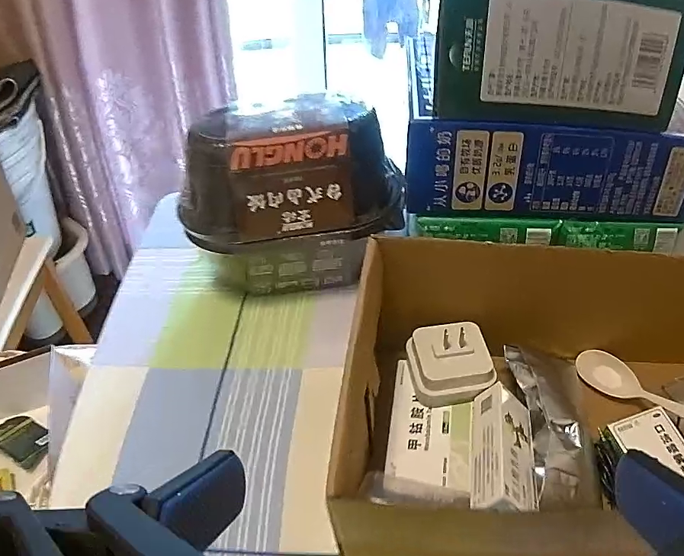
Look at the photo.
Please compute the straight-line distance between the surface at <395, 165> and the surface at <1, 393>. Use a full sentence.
In the real scene, the surface at <395, 165> and the surface at <1, 393> are separated by 72.1 centimetres, point to point.
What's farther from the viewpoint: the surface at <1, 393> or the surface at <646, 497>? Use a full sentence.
In this photo, of the surface at <1, 393> and the surface at <646, 497>, the more distant one is the surface at <1, 393>.
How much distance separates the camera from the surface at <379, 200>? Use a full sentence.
From the viewpoint of this photo, the surface at <379, 200> is 51.0 centimetres away.
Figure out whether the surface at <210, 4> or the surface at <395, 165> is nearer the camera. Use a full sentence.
From the camera's viewpoint, the closer of the surface at <395, 165> and the surface at <210, 4> is the surface at <395, 165>.
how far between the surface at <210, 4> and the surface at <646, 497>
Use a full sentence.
As the crow flies, the surface at <210, 4> to the surface at <646, 497> is 153.2 centimetres.
